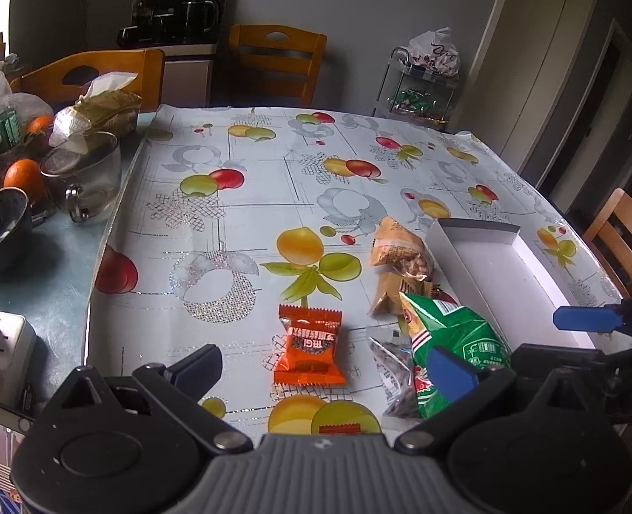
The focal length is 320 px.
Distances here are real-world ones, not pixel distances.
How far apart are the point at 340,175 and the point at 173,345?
35.4 cm

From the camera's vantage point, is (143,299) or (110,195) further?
(110,195)

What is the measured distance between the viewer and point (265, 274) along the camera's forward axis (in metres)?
0.313

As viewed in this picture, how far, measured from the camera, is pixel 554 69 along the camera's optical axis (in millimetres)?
1567

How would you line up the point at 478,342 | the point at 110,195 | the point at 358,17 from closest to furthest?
the point at 478,342 → the point at 110,195 → the point at 358,17

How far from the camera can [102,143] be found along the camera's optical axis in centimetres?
32.2

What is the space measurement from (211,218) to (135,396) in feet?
1.001

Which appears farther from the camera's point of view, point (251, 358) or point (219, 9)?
point (219, 9)

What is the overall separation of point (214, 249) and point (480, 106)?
2.301 m

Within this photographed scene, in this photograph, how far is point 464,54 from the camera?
4.489 ft

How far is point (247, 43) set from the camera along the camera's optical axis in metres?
1.112

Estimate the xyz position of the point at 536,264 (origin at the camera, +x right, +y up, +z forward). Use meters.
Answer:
(0.340, -0.007, 0.402)

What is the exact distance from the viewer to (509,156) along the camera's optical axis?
2190 mm

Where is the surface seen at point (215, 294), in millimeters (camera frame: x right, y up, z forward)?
(-94, -34, 283)

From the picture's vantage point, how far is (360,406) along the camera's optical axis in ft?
0.768

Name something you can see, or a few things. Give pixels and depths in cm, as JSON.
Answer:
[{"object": "orange packet", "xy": [310, 349], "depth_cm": 24.2}]

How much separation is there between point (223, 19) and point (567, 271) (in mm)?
1514

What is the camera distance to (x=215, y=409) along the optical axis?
0.208m
